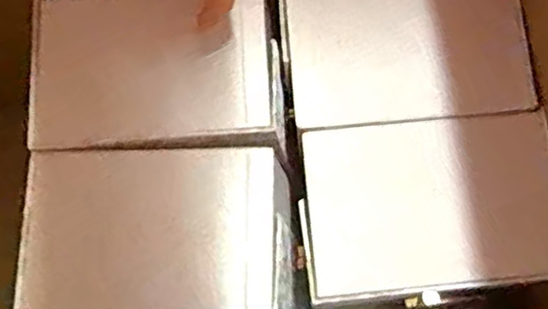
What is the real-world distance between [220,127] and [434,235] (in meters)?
0.187

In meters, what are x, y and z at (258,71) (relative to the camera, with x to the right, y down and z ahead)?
(-0.012, -0.066, 0.527)

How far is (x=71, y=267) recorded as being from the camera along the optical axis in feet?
1.682

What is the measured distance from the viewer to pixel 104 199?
525 mm

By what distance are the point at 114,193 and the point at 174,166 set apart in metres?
0.050

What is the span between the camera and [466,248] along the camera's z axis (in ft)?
1.631

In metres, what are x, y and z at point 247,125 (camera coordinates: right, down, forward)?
(-0.020, -0.022, 0.517)

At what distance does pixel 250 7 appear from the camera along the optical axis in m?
0.536

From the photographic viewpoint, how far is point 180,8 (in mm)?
539

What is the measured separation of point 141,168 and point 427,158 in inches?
8.84

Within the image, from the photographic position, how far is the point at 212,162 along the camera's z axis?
52.0 centimetres

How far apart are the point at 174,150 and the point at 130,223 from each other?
0.066 metres

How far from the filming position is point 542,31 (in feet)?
1.628

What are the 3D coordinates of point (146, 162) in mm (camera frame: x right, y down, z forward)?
(-100, 7, 528)

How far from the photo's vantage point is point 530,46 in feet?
1.660

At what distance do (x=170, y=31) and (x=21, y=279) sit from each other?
221mm

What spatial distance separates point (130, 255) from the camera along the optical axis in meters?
0.519

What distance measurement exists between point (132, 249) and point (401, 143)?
225mm
